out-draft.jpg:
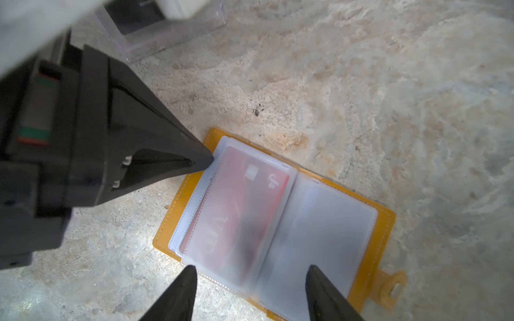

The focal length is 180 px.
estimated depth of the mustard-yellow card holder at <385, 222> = 0.137 m.
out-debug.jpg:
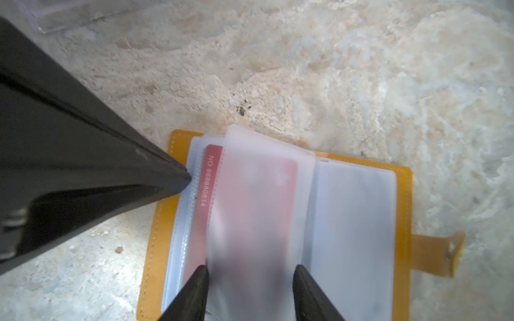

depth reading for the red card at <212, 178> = 0.101 m.
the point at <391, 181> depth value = 0.121 m.
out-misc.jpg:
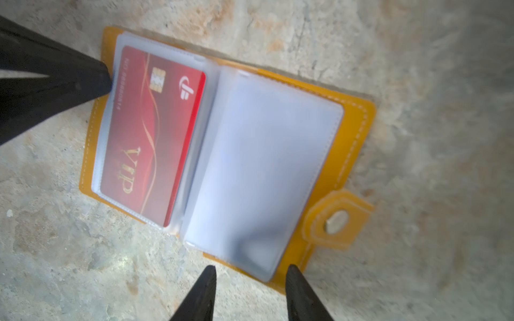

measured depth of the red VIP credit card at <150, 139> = 0.104 m.
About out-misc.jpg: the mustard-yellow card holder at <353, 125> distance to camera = 0.087 m.
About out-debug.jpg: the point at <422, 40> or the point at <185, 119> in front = The point at <185, 119>.
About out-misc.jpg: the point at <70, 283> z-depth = 0.156 m.
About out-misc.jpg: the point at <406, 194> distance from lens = 0.087 m.
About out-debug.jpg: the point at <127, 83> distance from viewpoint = 0.117 m.
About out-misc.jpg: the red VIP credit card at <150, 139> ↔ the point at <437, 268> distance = 0.163 m.
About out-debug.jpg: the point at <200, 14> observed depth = 0.128 m.
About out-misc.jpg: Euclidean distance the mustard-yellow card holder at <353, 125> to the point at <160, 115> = 0.101 m.
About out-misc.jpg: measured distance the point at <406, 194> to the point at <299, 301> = 0.070 m.
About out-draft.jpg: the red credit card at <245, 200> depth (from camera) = 0.140 m.
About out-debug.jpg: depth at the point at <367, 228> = 0.114 m.
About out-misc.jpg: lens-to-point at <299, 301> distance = 0.069 m.
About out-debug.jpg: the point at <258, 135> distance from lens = 0.112 m.
